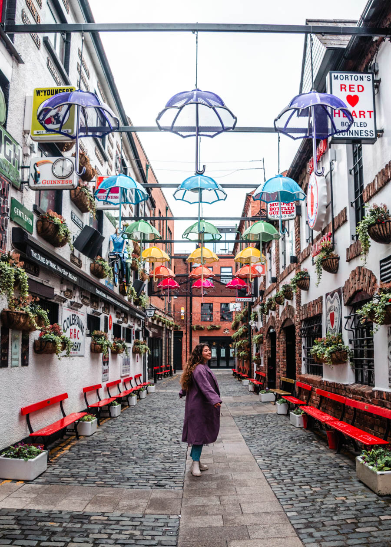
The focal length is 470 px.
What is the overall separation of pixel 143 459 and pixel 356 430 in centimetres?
336

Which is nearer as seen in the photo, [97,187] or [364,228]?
[364,228]

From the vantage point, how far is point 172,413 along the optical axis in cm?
1291

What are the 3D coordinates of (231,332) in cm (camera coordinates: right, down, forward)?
(323, 535, 4206)

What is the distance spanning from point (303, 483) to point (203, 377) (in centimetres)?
187

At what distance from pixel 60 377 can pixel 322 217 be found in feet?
20.8

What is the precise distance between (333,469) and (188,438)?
2.12 meters

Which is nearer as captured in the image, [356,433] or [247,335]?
[356,433]

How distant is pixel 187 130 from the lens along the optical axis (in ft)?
25.4

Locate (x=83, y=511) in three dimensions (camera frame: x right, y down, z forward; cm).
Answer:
(-120, 254, 499)

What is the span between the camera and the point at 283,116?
8117mm

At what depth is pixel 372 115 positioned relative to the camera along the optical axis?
699 cm

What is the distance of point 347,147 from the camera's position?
8.89 meters

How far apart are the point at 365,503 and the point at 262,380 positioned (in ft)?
50.7

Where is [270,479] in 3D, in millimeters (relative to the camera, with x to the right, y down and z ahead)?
(1013, 2770, 6270)

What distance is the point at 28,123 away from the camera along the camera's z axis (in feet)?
24.5

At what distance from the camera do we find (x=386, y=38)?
692 centimetres

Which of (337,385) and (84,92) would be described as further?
(337,385)

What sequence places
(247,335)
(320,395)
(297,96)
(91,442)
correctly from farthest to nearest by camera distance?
(247,335), (320,395), (91,442), (297,96)

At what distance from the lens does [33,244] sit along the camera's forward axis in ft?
24.4

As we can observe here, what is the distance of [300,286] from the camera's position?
11.8 meters

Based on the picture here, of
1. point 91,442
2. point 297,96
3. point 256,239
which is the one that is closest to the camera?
point 297,96

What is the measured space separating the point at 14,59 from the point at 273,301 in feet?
37.4
